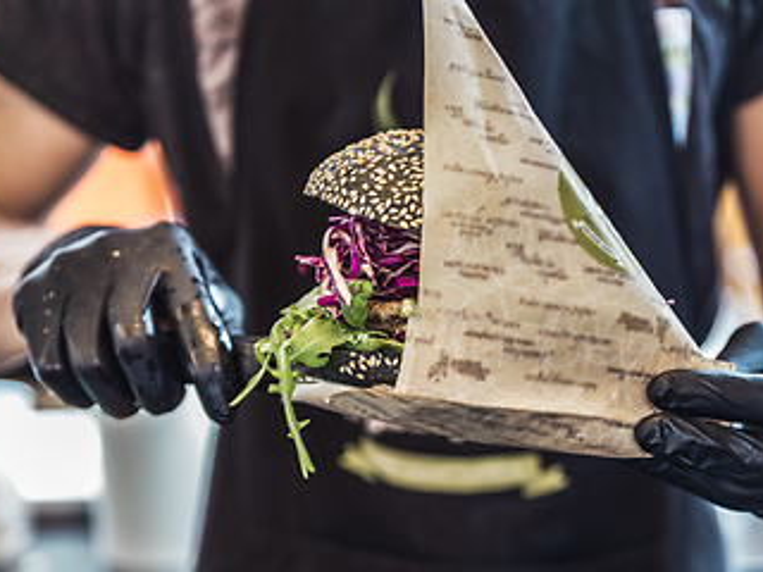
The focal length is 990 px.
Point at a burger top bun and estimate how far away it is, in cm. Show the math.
Location: (375, 177)
Endpoints: (306, 187), (423, 172)
Apparent size = sqrt((423 - 306)^2 + (187 - 172)^2) = 118 px
Actual size: about 5.6 cm
Depth = focal length * actual size / apparent size = 990 * 5.6 / 118 = 47.0 cm
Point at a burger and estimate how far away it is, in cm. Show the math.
Location: (354, 275)
Endpoints: (304, 475), (401, 129)
Apparent size = sqrt((401 - 304)^2 + (475 - 129)^2) = 359 px
Actual size: about 17.3 cm
Depth = focal length * actual size / apparent size = 990 * 17.3 / 359 = 47.7 cm
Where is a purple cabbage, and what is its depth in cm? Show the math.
Location: (363, 260)
Endpoints: (299, 263), (418, 258)
Apparent size = sqrt((418 - 299)^2 + (263 - 258)^2) = 119 px
Actual size: about 6.1 cm
Depth = focal length * actual size / apparent size = 990 * 6.1 / 119 = 50.7 cm
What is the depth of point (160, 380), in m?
0.494
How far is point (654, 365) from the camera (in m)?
0.468
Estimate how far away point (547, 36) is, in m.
0.610
